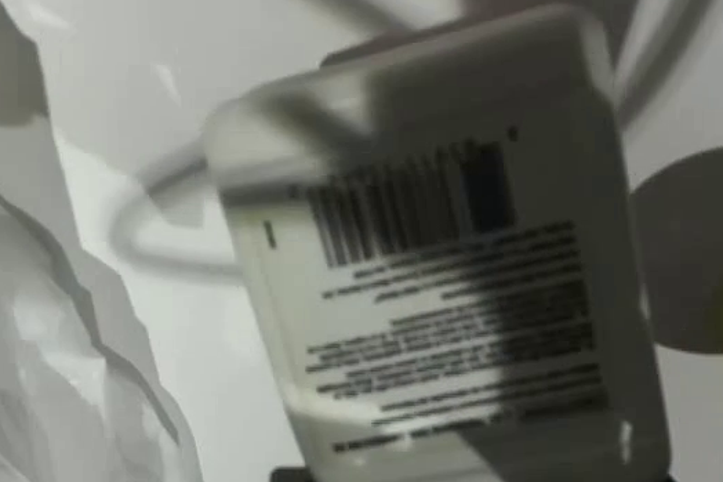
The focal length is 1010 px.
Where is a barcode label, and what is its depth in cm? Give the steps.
Location: (427, 200)
Opposite edges: (316, 224), (508, 180)
Span in pixels = √((508 - 316)² + (224 - 180)²) = 197 px
True span ≈ 2.8 cm
Depth = focal length · true span / span in pixels = 1010 · 2.8 / 197 = 14.4 cm
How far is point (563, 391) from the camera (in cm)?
15.3
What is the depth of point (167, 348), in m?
0.262
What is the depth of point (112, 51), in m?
0.207
